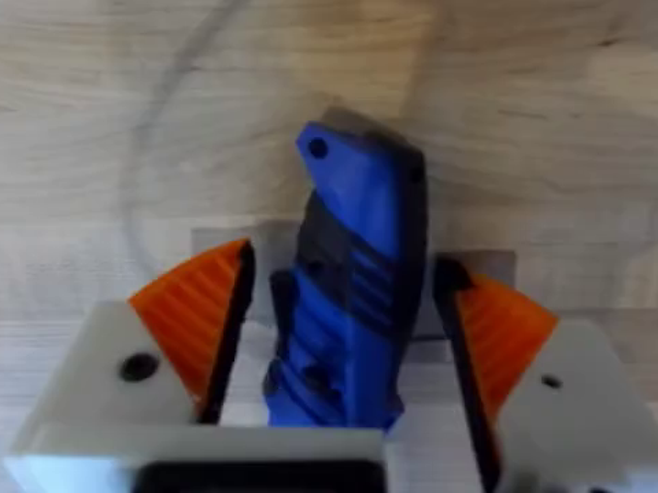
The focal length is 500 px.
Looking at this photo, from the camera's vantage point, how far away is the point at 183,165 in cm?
20.0

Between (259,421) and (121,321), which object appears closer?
(121,321)

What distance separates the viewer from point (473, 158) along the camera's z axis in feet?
0.621

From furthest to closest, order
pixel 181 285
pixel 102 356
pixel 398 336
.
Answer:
1. pixel 398 336
2. pixel 181 285
3. pixel 102 356

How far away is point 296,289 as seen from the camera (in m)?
0.186

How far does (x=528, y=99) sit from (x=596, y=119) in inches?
1.04

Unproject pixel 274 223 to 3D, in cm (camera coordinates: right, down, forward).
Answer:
(-2.2, -0.9, 20.6)

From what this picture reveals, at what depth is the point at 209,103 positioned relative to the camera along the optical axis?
19.1 cm

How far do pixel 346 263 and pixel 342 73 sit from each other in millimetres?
71

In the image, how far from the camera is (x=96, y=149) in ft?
0.661

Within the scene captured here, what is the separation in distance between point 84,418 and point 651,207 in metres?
0.201

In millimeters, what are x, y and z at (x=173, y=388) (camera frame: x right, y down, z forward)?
(-38, 35, 124)

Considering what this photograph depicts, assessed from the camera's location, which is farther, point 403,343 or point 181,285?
point 403,343

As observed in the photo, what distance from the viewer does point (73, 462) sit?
0.342 feet

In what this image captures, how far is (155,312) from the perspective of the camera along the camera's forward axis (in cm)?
15.5

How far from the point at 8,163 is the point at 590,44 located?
22.7cm

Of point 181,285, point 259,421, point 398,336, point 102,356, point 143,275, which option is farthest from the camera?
point 259,421

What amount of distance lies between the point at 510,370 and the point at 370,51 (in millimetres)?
118

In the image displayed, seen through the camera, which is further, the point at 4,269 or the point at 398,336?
the point at 4,269

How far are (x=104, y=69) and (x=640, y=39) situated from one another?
194mm

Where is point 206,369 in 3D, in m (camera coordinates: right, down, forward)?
(-0.032, 0.032, 0.133)

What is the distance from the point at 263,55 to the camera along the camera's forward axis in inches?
7.22

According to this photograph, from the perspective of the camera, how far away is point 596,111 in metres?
0.180
